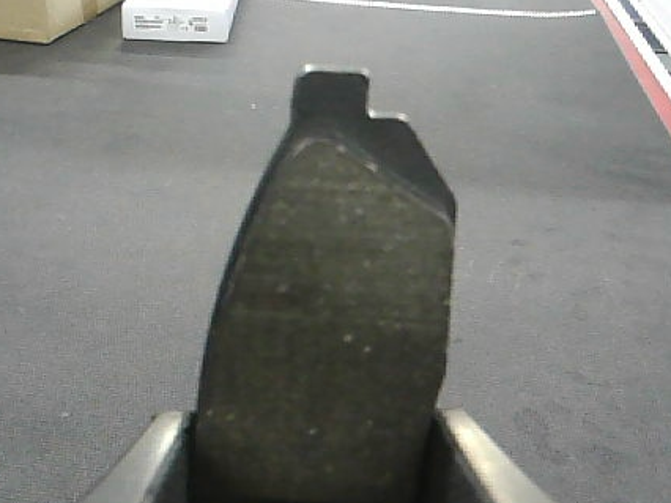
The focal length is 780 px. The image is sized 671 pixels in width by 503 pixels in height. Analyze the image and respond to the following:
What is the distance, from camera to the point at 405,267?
11.6 cm

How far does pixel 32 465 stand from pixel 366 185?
36.4 centimetres

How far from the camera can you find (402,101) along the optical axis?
90.5 cm

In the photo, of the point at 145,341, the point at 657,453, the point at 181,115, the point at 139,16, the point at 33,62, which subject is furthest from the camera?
the point at 139,16

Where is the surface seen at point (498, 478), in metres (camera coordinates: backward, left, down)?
(-0.096, -0.020, 0.028)

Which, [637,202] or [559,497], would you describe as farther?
[637,202]

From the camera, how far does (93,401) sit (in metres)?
0.46

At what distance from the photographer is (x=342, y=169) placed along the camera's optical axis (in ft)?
0.37

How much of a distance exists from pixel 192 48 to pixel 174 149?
31.1 centimetres

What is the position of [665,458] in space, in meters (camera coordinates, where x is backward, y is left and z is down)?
(-0.446, -0.186, 0.117)

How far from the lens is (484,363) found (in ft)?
1.67

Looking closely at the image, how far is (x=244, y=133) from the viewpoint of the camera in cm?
80.9

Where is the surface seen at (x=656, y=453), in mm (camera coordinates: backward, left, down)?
(-449, -182, 115)

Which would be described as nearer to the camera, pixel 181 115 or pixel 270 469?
pixel 270 469

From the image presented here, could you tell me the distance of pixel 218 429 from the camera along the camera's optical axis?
0.11 meters

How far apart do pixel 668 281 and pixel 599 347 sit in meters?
0.12

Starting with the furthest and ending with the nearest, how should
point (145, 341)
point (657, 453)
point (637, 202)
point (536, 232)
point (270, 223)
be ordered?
point (637, 202) > point (536, 232) > point (145, 341) > point (657, 453) > point (270, 223)

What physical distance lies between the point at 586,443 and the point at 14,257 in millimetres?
423

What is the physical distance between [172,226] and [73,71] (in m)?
0.40

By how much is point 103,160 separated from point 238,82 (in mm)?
249

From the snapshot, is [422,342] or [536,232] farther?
[536,232]

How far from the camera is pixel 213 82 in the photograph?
3.044 feet

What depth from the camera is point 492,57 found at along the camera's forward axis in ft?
3.46
